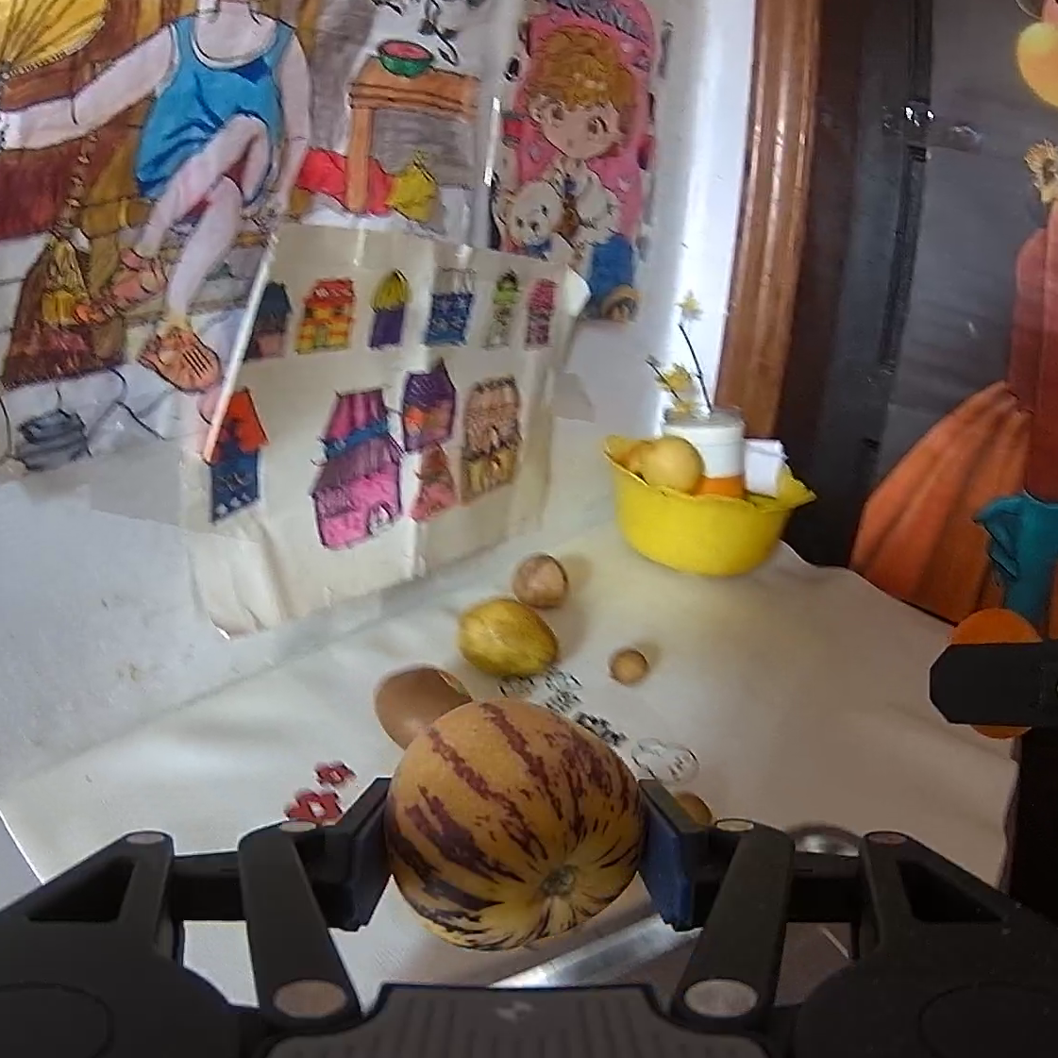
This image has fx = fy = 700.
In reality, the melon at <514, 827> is 1.8 inches wide.
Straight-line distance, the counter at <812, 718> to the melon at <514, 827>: 17.2 inches.
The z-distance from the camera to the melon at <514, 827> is 4.4 inches.
